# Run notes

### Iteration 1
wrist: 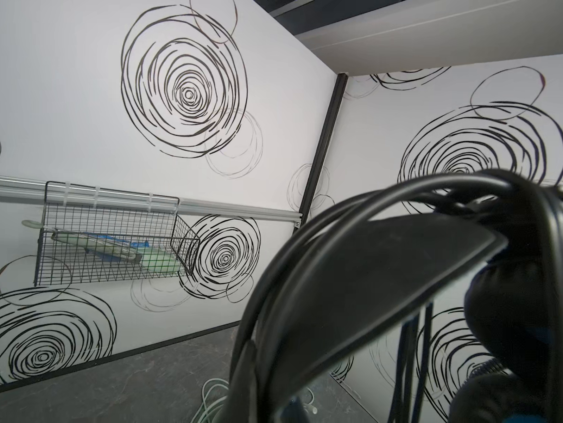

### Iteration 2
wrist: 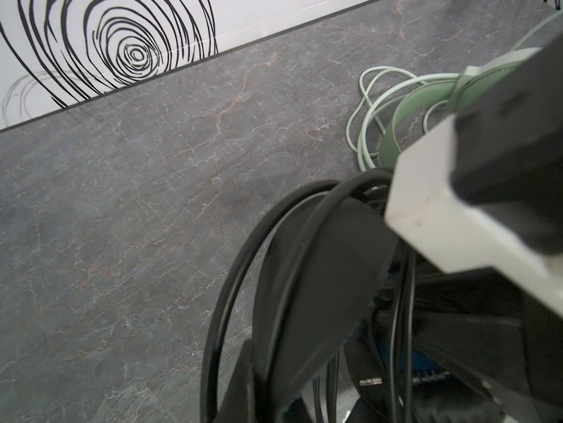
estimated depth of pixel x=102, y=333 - 23.5 centimetres
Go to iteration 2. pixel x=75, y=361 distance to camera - 22.3 centimetres
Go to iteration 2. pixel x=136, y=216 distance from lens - 29.3 centimetres
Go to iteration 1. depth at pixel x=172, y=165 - 59.7 centimetres
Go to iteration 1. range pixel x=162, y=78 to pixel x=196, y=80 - 8.3 centimetres
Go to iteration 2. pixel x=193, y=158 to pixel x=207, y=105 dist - 10.1 centimetres
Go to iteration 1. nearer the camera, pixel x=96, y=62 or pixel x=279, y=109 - pixel x=96, y=62
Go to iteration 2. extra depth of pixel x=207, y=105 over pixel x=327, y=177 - 5.8 centimetres
